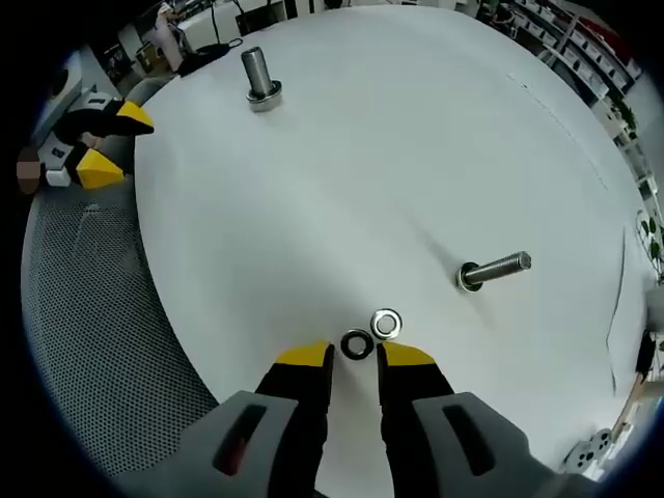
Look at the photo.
The z-distance from the camera to the thinner stud seen at x=496, y=270 is 3.7 inches.
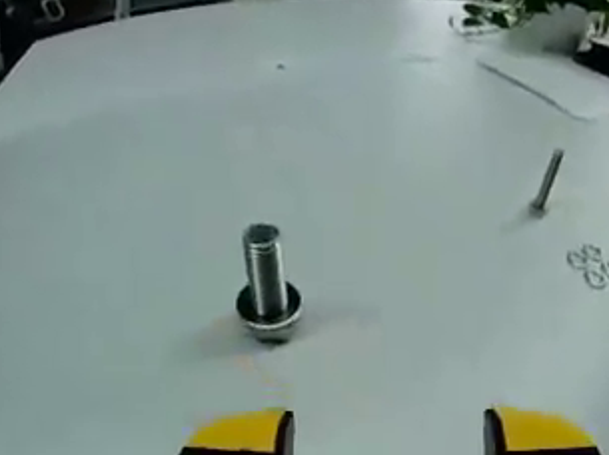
The z-distance from the camera to the point at x=136, y=52 is 26.2 inches.
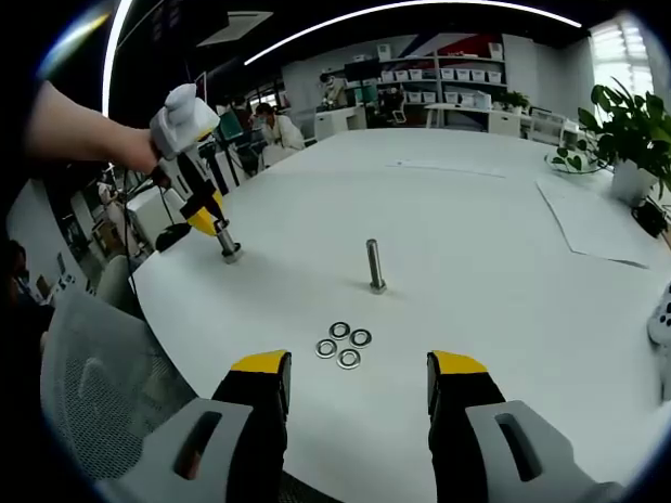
The z-distance from the camera to the white round table seen at x=508, y=244 is 9.3 inches.
